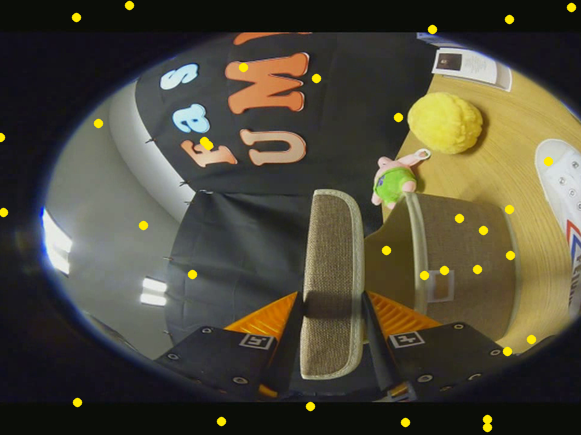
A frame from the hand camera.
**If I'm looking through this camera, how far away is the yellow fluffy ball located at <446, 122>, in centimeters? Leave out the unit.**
20

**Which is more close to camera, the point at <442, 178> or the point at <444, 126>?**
point at <444, 126>

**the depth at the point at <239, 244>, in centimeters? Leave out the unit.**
107

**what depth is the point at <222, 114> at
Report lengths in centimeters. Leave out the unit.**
75

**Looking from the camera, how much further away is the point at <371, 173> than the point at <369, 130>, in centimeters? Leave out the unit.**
20

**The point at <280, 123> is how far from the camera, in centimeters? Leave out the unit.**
76

